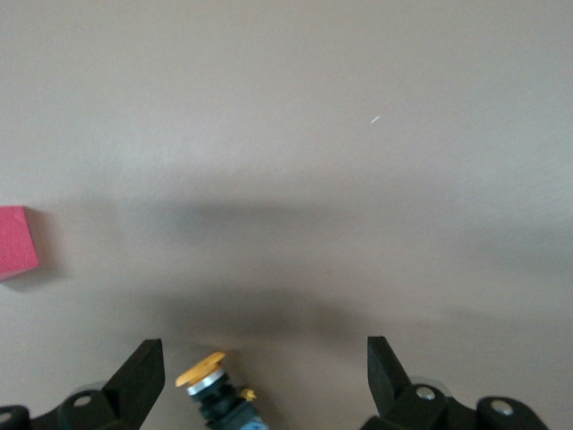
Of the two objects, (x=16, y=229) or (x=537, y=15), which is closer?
(x=537, y=15)

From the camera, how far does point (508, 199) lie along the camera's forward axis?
0.218m

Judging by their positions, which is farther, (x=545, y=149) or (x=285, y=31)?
(x=285, y=31)

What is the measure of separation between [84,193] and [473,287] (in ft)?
0.943

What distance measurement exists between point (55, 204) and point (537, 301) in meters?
0.348

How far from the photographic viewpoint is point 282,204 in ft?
0.818

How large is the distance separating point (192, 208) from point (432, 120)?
7.06 inches

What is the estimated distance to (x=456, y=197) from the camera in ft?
0.742

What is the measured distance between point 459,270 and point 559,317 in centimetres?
6.3

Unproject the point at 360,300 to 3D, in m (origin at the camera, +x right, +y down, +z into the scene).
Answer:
(0.050, 0.059, 0.243)

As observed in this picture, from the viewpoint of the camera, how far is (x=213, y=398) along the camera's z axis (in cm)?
23.4

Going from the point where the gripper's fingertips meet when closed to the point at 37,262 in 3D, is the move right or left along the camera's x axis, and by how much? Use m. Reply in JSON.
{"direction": "left", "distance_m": 0.177}

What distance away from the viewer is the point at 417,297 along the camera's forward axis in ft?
0.771

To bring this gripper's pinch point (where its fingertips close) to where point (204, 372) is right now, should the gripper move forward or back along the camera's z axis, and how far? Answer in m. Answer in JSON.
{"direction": "forward", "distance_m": 0.072}

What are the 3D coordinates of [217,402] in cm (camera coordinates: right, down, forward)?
(-4.8, 12.6, 23.3)

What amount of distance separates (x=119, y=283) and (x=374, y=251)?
0.633 feet

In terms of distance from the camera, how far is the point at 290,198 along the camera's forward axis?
0.249 meters

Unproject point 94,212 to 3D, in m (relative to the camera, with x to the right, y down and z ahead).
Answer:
(-0.148, -0.003, 0.263)

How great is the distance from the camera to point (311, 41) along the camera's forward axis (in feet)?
0.798

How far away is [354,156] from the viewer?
24.1 centimetres

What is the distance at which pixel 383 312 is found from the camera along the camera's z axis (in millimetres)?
241

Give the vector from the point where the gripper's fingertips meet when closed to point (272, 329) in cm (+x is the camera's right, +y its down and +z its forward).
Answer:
(-0.1, 2.3, 8.9)

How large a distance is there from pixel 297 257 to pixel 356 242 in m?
0.043

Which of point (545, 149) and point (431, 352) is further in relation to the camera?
point (431, 352)

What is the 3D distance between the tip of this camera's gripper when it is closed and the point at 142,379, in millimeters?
57
